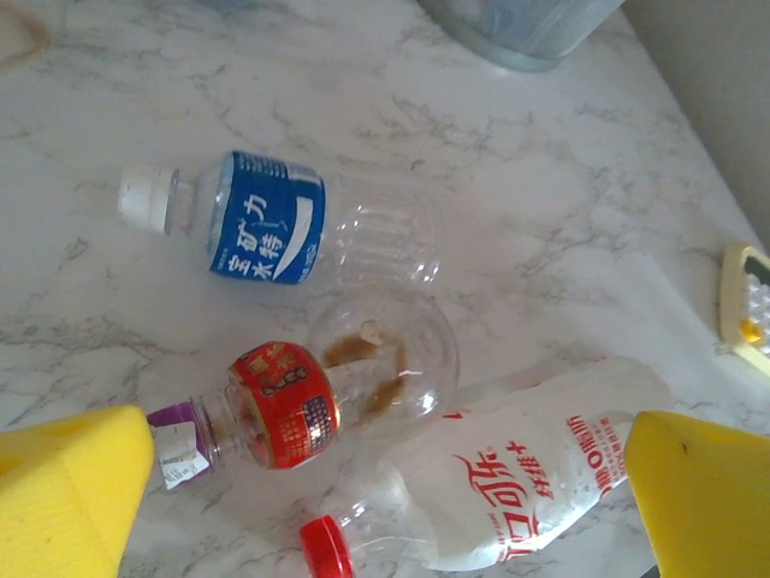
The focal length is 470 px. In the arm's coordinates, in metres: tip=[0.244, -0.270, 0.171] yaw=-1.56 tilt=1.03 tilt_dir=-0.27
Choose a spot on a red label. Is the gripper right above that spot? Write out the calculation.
Red label: at (295, 408)
Going straight down, the gripper lands at: (248, 478)
Gap right in the picture ~ 0.006 m
Gap up in the picture ~ 0.025 m
Picture right, in the arm's axes = (cos(yaw), sin(yaw)) = (cos(-1.56), sin(-1.56)) = (0.011, -1.000)
Picture up, in the arm's axes = (-sin(yaw), cos(yaw)) = (1.000, 0.011)
Move = gap right * picture right + gap up * picture up = 0.006 * (0.011, -1.000) + 0.025 * (1.000, 0.011) = (0.025, -0.006) m
Target = tip + move = (0.244, -0.270) + (0.025, -0.006) = (0.269, -0.276) m
Length of the move = sqrt(0.025**2 + (-0.006)**2) = 0.026 m
Lined up (within 0.02 m)? 0.026 >= 0.02, so no
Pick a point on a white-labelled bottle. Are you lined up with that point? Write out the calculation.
White-labelled bottle: at (477, 493)
Going straight down, the gripper lands at: (248, 478)
Gap right in the picture ~ 0.104 m
Gap up in the picture ~ -0.004 m
Picture right, in the arm's axes = (cos(yaw), sin(yaw)) = (cos(-1.56), sin(-1.56)) = (0.011, -1.000)
Picture up, in the arm's axes = (-sin(yaw), cos(yaw)) = (1.000, 0.011)
Move = gap right * picture right + gap up * picture up = 0.104 * (0.011, -1.000) + (-0.004) * (1.000, 0.011) = (-0.003, -0.104) m
Target = tip + move = (0.244, -0.270) + (-0.003, -0.104) = (0.241, -0.374) m
Length of the move = sqrt((-0.003)**2 + (-0.104)**2) = 0.104 m
Lined up (within 0.02 m)? 0.104 >= 0.02, so no
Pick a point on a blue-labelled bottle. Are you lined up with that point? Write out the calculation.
Blue-labelled bottle: at (262, 217)
Going straight down, the gripper lands at: (248, 478)
Gap right in the picture ~ -0.019 m (measured in the arm's xy plane; from this camera angle, the point appears right of the landing spot)
Gap up in the picture ~ 0.106 m
Picture right, in the arm's axes = (cos(yaw), sin(yaw)) = (cos(-1.56), sin(-1.56)) = (0.011, -1.000)
Picture up, in the arm's axes = (-sin(yaw), cos(yaw)) = (1.000, 0.011)
Move = gap right * picture right + gap up * picture up = -0.019 * (0.011, -1.000) + 0.106 * (1.000, 0.011) = (0.106, 0.020) m
Target = tip + move = (0.244, -0.270) + (0.106, 0.020) = (0.350, -0.250) m
Length of the move = sqrt(0.106**2 + 0.020**2) = 0.108 m
Lined up (within 0.02 m)? 0.108 >= 0.02, so no
